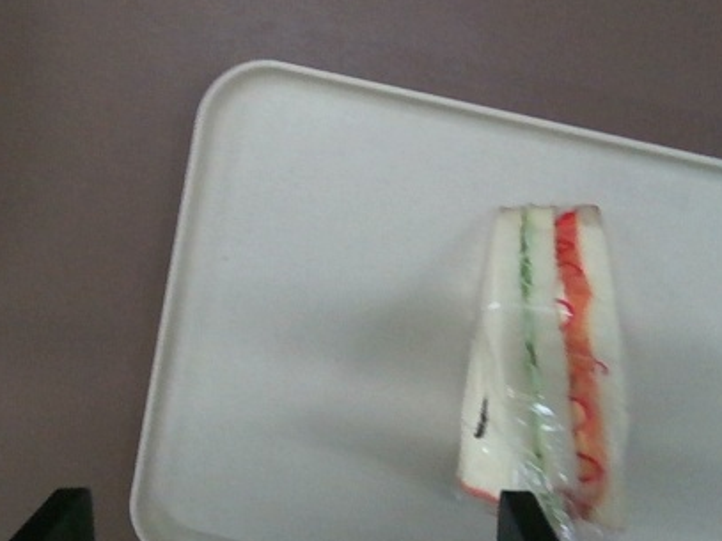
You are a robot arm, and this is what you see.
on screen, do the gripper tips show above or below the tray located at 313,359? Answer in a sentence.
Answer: The gripper tips appear below the tray located at 313,359 in the picture.
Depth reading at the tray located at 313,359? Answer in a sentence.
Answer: Relative to the camera, the tray located at 313,359 sits at a depth of 0.347 metres.
